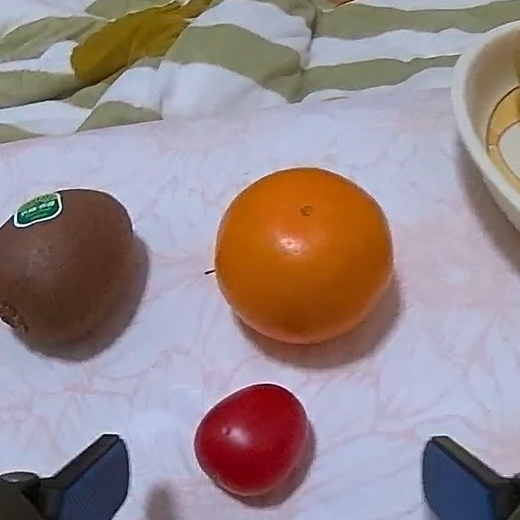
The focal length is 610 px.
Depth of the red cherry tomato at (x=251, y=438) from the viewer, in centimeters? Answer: 16.8 centimeters or so.
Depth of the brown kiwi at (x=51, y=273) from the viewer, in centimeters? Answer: 19.5 centimeters or so.
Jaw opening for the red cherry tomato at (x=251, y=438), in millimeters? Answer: Somewhere near 34 millimeters.
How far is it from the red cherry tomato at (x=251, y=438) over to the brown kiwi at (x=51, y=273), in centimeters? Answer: The distance is about 8.8 centimeters.
